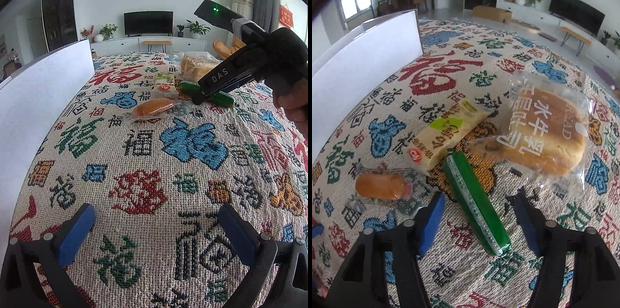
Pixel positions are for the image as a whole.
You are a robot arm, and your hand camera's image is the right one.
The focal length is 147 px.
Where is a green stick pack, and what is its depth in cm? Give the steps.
Pixel: (473, 199)
Edges: (463, 211), (488, 197)
Span in pixels = sqrt((488 - 463)^2 + (211 - 197)^2) = 29 px
Actual span: about 2.2 cm
Depth = focal length * actual span / span in pixels = 147 * 2.2 / 29 = 11.2 cm
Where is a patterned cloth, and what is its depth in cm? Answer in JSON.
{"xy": [516, 233], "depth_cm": 11.5}
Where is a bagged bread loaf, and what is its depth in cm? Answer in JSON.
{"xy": [549, 133], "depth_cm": 9.9}
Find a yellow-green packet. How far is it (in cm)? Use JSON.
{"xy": [447, 135], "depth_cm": 13.0}
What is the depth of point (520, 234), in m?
0.114
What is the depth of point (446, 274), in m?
0.097
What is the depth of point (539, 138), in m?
0.099
